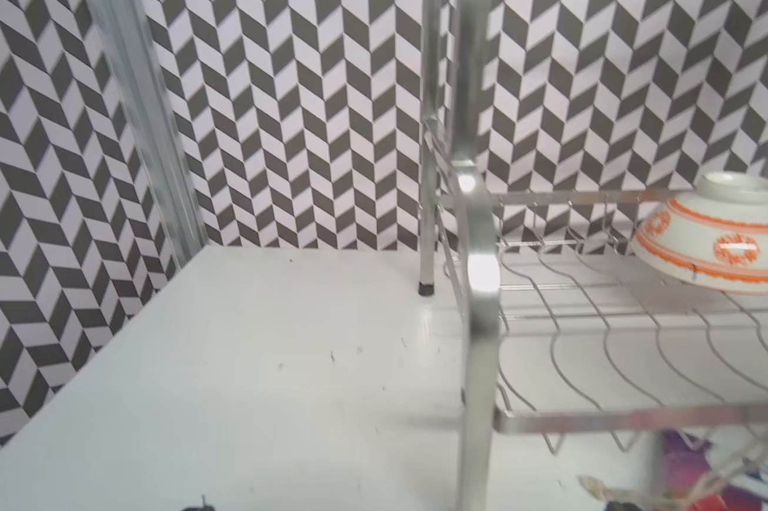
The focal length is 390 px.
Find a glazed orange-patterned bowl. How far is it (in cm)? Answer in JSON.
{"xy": [722, 239], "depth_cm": 29.7}
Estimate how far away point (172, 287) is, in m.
0.432
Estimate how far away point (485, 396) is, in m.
0.179
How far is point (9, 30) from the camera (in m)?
0.317
